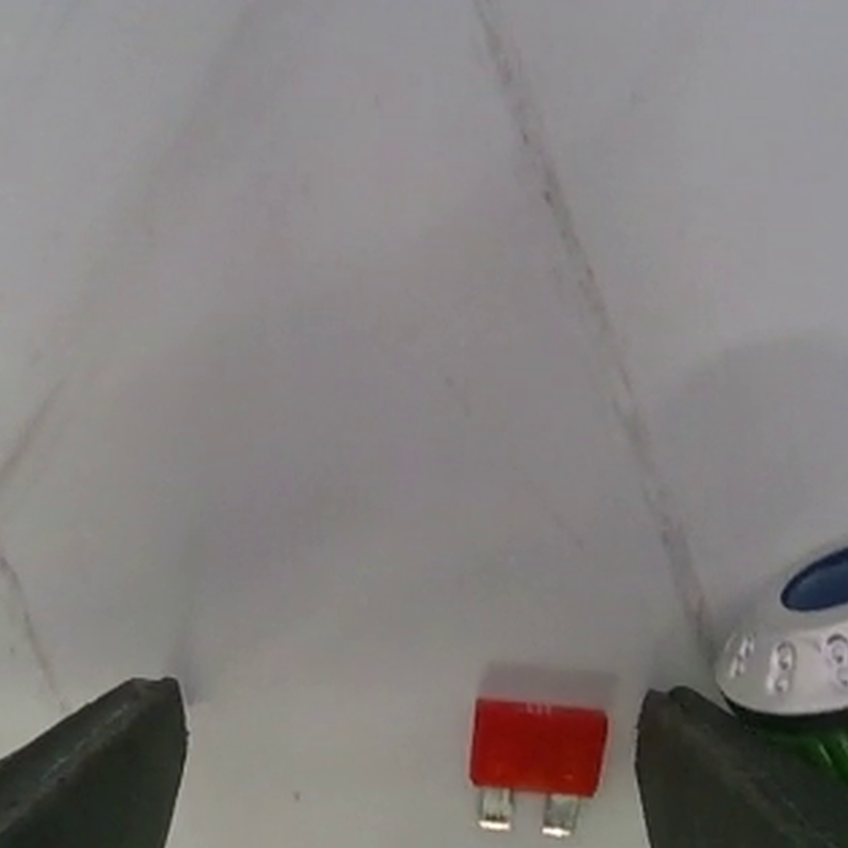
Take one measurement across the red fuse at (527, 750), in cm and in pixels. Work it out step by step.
Real span ≈ 1.8 cm
Edge pixels: (474, 746), (603, 757)
Span in pixels = sqrt((603 - 474)^2 + (757 - 746)^2) = 129 px
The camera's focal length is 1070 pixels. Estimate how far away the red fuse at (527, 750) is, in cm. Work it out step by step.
Distance = focal length * real span / span in pixels = 1070 * 1.8 / 129 = 14.9 cm
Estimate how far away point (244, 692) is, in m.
0.15
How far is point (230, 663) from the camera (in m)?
0.15
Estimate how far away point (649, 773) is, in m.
0.14
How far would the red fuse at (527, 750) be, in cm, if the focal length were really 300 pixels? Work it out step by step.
Distance = focal length * real span / span in pixels = 300 * 1.8 / 129 = 4.2 cm
